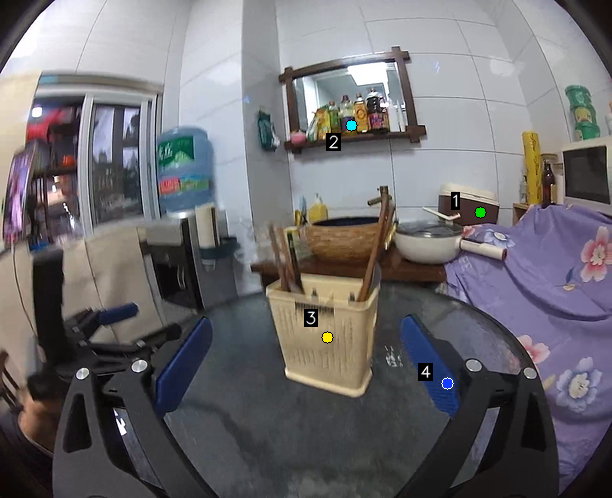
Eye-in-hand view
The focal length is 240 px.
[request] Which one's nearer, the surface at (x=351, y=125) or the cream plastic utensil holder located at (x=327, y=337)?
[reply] The cream plastic utensil holder located at (x=327, y=337).
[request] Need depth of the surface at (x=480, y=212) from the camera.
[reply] 781 millimetres.
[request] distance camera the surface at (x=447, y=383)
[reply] 65 millimetres.
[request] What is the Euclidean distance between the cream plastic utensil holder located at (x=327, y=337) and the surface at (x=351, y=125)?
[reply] 1085 millimetres.
